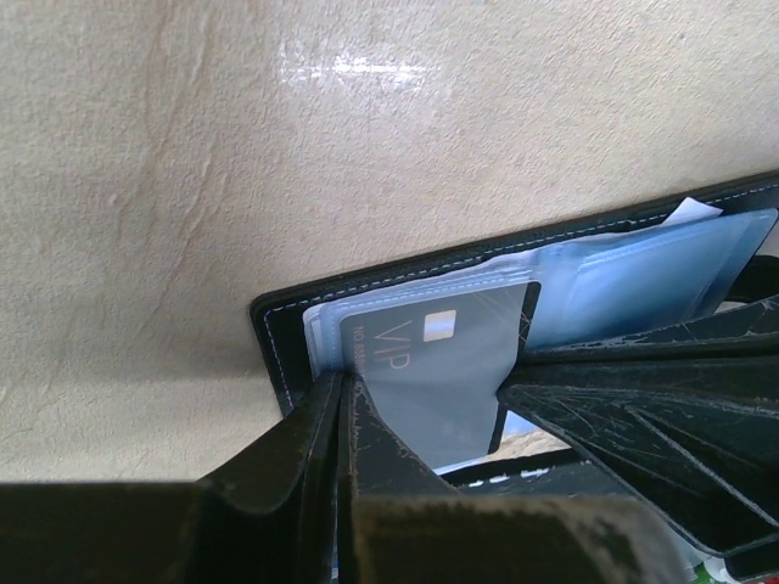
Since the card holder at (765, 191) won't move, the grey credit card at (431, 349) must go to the right in the image to meet it.
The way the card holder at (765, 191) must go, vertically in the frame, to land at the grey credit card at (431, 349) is down.
